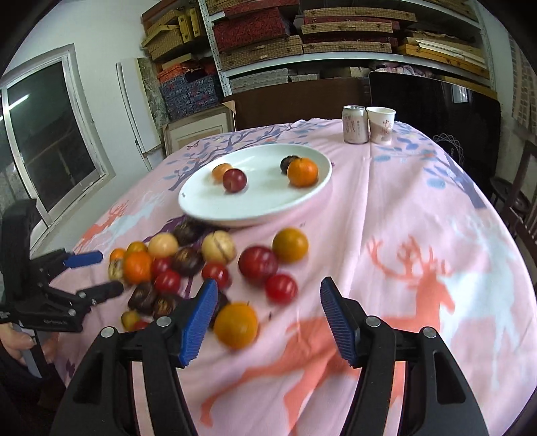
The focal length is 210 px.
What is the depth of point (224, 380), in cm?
12.9
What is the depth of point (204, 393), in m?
0.12
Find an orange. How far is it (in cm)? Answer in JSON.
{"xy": [235, 324], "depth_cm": 14.6}
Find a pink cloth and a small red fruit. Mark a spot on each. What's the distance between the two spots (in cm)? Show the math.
Pink cloth: pixel (419, 208), depth ≈ 22.5 cm
Small red fruit: pixel (281, 287), depth ≈ 17.4 cm
Offset in the image plane ≈ 20.7 cm
Depth offset = 22.5 - 17.4 = 5.1 cm
Total distance = √(offset in the image plane² + depth offset²) = √(20.7² + 5.1²) = 21.3 cm
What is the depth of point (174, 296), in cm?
18.6
